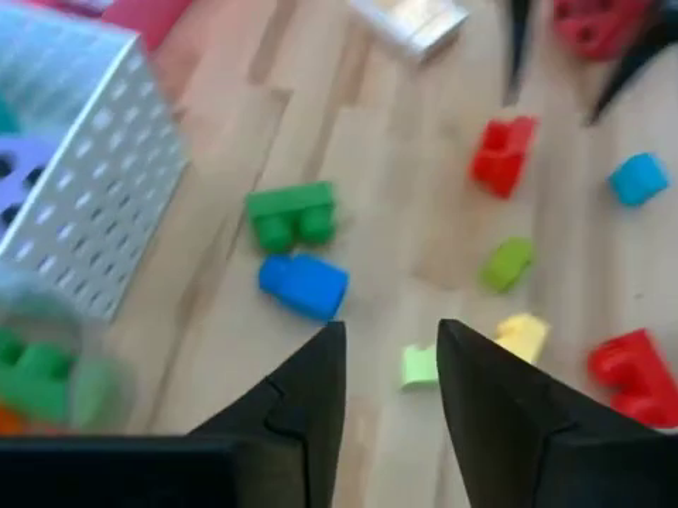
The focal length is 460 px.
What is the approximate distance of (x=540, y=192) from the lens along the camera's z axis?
1.238 ft

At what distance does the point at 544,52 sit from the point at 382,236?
0.860 feet

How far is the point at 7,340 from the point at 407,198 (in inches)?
11.43

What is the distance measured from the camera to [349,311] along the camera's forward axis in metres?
0.330

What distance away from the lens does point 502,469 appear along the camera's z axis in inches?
2.77

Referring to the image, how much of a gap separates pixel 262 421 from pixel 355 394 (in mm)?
257

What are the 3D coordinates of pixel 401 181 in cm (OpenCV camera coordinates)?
(5.2, -5.9, 37.4)

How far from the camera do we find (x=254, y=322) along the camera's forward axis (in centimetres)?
32.3

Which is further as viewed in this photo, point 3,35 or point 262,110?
point 262,110

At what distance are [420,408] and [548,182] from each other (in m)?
0.219

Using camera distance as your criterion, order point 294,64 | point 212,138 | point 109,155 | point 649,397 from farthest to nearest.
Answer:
1. point 294,64
2. point 212,138
3. point 649,397
4. point 109,155

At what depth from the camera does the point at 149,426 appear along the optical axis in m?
0.294

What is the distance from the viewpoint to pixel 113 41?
0.858 feet

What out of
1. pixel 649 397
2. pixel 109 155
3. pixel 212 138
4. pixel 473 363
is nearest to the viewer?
pixel 473 363

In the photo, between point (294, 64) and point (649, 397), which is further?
point (294, 64)

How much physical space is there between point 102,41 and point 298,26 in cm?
21.6

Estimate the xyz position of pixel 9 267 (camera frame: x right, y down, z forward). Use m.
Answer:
(-0.151, 0.006, 0.212)

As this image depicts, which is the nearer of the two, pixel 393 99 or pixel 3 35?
pixel 3 35

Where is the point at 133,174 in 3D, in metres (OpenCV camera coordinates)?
(-0.130, -0.050, 0.293)

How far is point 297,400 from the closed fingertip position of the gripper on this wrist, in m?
0.046

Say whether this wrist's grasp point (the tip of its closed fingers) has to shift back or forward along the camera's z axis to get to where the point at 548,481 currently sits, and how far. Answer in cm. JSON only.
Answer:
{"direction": "back", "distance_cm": 5.2}

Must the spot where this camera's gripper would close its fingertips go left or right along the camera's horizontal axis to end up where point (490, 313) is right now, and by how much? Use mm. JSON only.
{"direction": "right", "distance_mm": 99}

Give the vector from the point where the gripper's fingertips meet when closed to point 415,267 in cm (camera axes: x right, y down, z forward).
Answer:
(4.5, -1.0, 23.7)

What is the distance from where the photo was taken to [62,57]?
0.288 meters

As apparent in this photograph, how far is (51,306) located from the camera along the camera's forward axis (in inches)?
11.25

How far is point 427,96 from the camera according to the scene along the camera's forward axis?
40.9cm

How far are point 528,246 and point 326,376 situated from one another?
283mm
